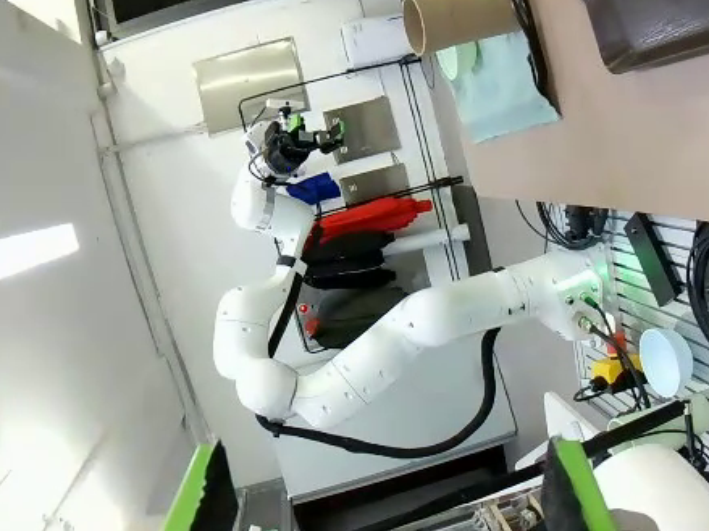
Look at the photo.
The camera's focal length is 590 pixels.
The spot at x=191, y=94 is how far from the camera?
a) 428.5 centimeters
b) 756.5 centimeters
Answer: a) 428.5 centimeters
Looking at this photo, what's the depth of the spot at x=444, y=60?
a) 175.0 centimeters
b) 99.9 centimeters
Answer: b) 99.9 centimeters
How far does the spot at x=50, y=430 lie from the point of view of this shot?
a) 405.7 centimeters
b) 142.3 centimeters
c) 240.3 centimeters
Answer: c) 240.3 centimeters
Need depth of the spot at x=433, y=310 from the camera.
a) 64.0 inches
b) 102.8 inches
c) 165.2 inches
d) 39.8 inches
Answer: d) 39.8 inches
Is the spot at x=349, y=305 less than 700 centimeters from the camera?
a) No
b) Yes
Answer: b) Yes
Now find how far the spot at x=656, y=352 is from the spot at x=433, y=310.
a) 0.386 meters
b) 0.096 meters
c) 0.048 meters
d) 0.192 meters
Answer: a) 0.386 meters
